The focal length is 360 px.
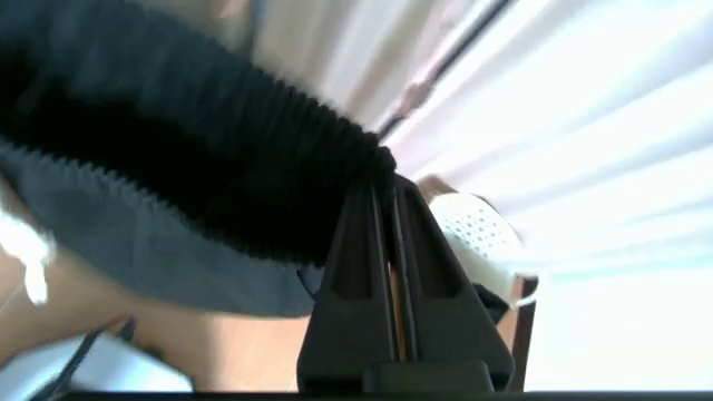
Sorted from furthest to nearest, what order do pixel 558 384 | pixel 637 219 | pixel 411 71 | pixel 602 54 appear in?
pixel 558 384
pixel 637 219
pixel 411 71
pixel 602 54

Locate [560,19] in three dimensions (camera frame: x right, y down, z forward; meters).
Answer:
(0.365, -0.321, 0.636)

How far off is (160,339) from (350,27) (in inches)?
40.56

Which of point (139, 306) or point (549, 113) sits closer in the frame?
point (549, 113)

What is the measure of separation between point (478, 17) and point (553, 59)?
16.6cm

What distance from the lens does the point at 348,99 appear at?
1080 millimetres

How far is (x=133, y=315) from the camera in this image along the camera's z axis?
3.551ft

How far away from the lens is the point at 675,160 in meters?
0.79

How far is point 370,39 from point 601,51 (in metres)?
0.46

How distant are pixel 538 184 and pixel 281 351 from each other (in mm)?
968

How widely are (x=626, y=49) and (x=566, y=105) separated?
16.4 cm

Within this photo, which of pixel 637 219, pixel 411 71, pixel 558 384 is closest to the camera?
pixel 411 71

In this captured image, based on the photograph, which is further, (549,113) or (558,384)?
(558,384)

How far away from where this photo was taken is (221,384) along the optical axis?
1107mm

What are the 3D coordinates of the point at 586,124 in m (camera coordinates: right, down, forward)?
(0.508, -0.168, 0.788)

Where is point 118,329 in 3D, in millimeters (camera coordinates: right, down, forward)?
(-698, 379, 1057)

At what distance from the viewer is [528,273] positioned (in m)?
1.58

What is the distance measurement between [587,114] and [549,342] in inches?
38.35

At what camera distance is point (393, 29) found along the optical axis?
0.81 m

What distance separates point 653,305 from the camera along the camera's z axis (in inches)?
42.84

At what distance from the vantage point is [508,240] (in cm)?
128.6

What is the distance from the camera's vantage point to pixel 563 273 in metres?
1.45

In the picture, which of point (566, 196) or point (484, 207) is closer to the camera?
point (566, 196)
